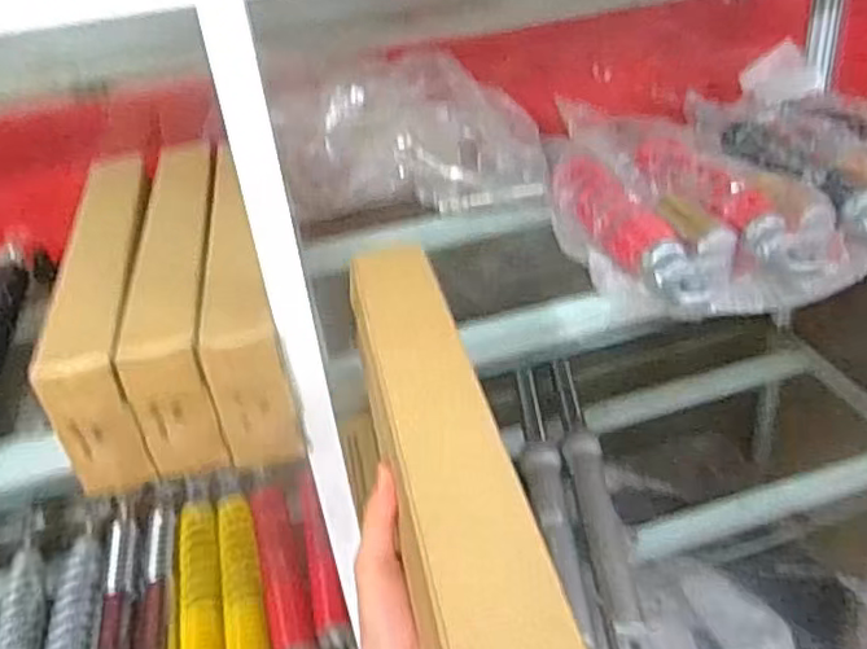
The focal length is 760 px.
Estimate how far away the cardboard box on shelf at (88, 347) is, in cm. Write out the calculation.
Edges: (96, 162), (105, 495)
Real size ≈ 29.8 cm
Size in pixels = √((105 - 96)² + (495 - 162)²) = 333 px
Depth = focal length × real size / size in pixels = 760 × 29.8 / 333 = 68.0 cm
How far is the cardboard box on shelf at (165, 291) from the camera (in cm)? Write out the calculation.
Edges: (161, 154), (179, 478)
Real size ≈ 29.1 cm
Size in pixels = √((179 - 161)² + (478 - 154)²) = 324 px
Depth = focal length × real size / size in pixels = 760 × 29.1 / 324 = 68.3 cm
